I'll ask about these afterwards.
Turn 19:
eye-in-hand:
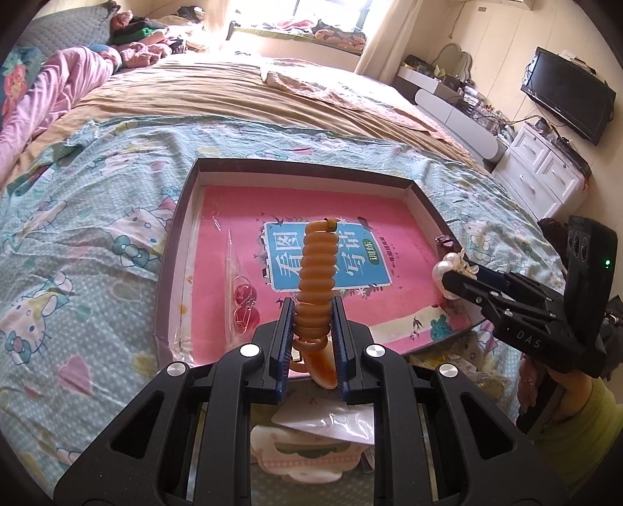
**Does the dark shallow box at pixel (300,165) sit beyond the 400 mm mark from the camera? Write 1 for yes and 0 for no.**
0

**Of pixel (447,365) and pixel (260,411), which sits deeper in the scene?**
pixel (260,411)

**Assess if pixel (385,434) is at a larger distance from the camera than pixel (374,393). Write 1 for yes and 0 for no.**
0

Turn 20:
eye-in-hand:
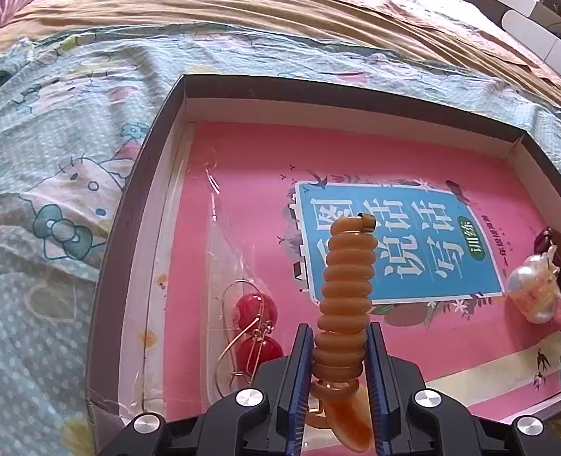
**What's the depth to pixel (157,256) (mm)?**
156

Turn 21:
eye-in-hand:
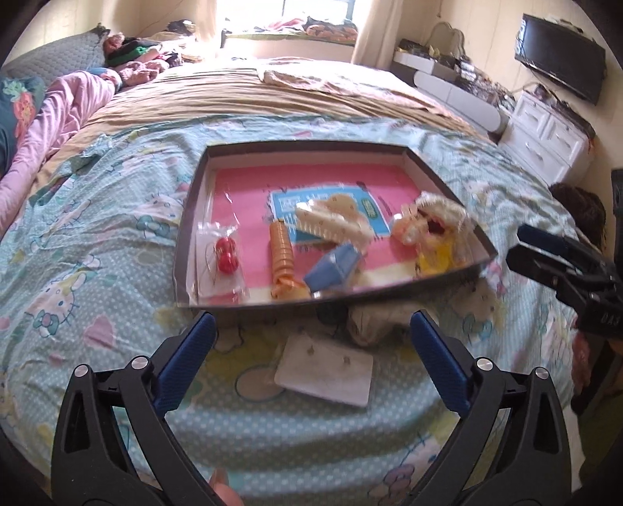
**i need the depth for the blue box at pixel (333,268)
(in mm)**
162

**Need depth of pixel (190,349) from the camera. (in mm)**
79

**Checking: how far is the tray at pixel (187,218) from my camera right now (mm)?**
191

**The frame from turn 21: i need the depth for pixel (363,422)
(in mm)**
125

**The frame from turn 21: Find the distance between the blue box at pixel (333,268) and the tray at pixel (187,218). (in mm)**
134

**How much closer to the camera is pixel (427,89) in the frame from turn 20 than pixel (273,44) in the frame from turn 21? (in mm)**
1558

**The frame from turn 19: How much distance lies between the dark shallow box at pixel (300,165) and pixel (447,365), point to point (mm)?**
261

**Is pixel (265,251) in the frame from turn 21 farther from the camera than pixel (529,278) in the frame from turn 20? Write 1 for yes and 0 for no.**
1

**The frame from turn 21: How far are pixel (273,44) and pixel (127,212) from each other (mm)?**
2752

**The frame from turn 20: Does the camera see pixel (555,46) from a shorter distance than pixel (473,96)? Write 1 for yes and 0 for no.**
0

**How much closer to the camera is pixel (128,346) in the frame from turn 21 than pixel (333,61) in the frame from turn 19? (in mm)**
1934

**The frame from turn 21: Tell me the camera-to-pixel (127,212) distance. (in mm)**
225

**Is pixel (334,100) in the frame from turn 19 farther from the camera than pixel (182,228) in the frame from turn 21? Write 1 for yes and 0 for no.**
1

